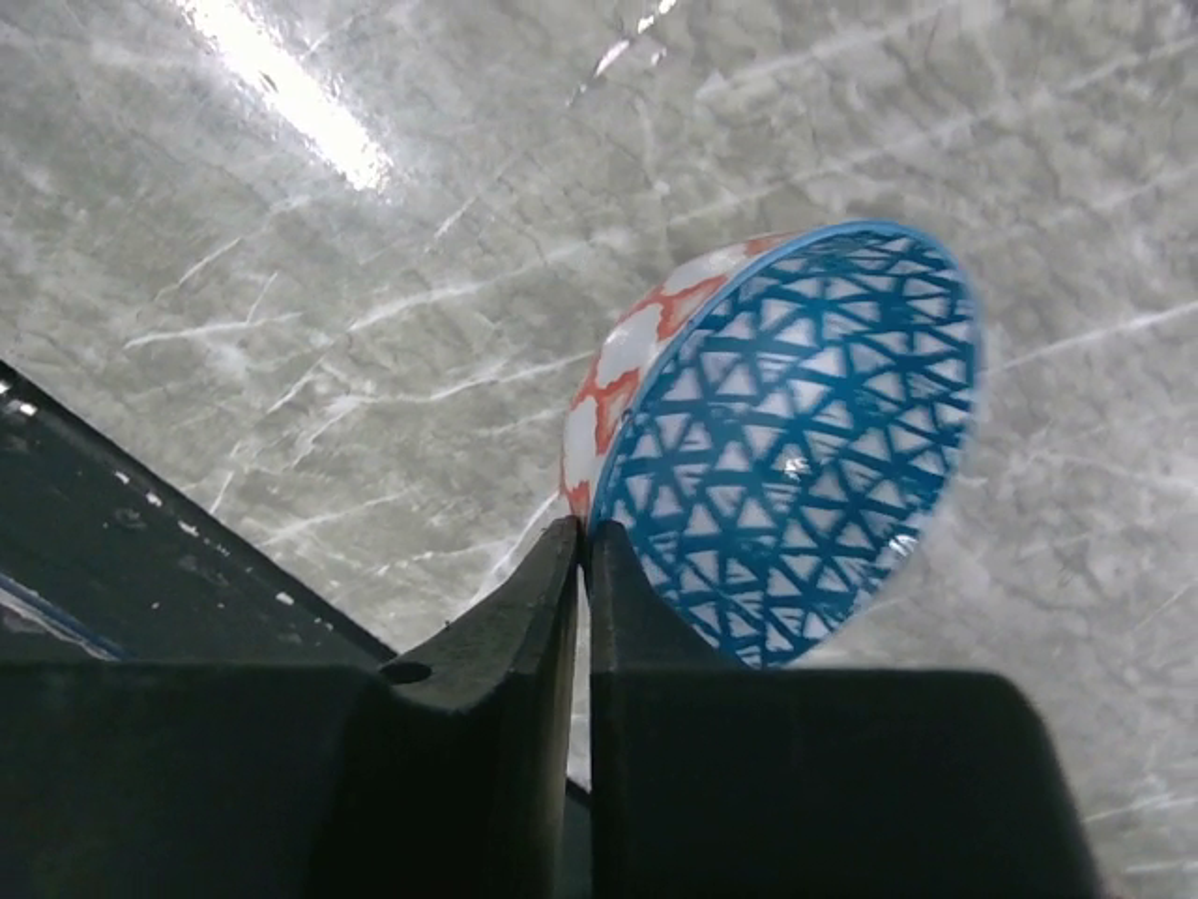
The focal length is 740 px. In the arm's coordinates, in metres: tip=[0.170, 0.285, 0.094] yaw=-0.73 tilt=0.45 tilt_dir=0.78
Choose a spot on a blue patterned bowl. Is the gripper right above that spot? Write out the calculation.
Blue patterned bowl: at (775, 463)
Spot straight below the gripper: (590, 394)
Error right in the picture ~ 0.053 m
Error up in the picture ~ -0.013 m
Picture right, in the arm's axes = (cos(yaw), sin(yaw)) = (cos(-0.73), sin(-0.73)) = (0.745, -0.667)
Picture up, in the arm's axes = (-sin(yaw), cos(yaw)) = (0.667, 0.745)
Move = error right * picture right + error up * picture up = 0.053 * (0.745, -0.667) + (-0.013) * (0.667, 0.745) = (0.031, -0.045) m
Goal = tip + move = (0.170, 0.285) + (0.031, -0.045) = (0.201, 0.240) m
Length of the move = sqrt(0.031**2 + (-0.045)**2) = 0.055 m
Lined up (within 0.02 m)? 0.055 >= 0.02, so no
